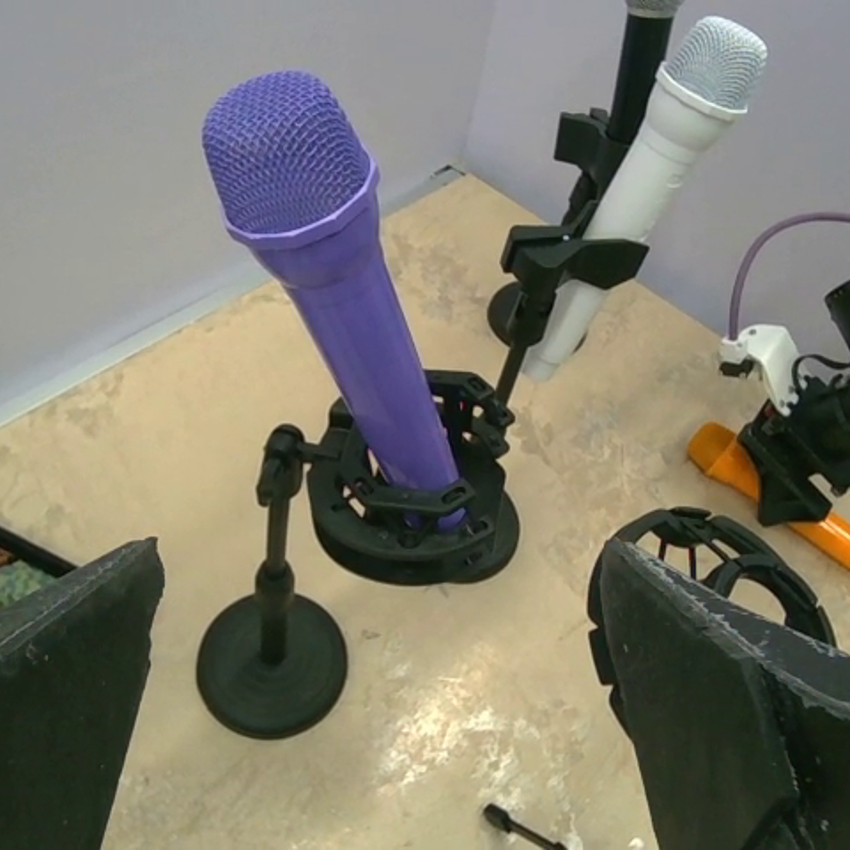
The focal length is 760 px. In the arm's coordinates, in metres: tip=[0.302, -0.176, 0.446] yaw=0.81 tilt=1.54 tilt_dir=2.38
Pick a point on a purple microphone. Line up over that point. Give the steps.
Purple microphone: pixel (291, 163)
Going straight down, the gripper lands: below the image
Error right in the image ≈ -0.030 m
Error up in the image ≈ 0.115 m
Image right, in the arm's axes = (cos(yaw), sin(yaw)) = (cos(0.81), sin(0.81)) = (0.689, 0.724)
Image up, in the arm's axes = (-sin(yaw), cos(yaw)) = (-0.724, 0.689)
Move = error right * image right + error up * image up = -0.030 * (0.689, 0.724) + 0.115 * (-0.724, 0.689) = (-0.104, 0.058) m
Target = tip + move = (0.302, -0.176) + (-0.104, 0.058) = (0.198, -0.118) m
Length of the move = sqrt((-0.104)^2 + 0.058^2) = 0.119 m
Lined up already (within 0.02 m)? 0.119 >= 0.02, so no
